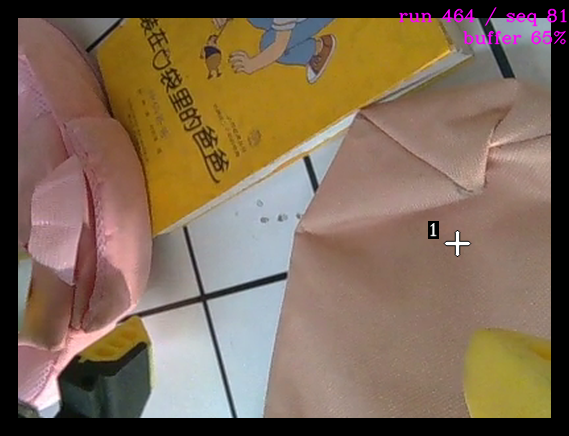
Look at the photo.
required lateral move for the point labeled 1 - right
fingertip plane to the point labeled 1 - 8.1 cm
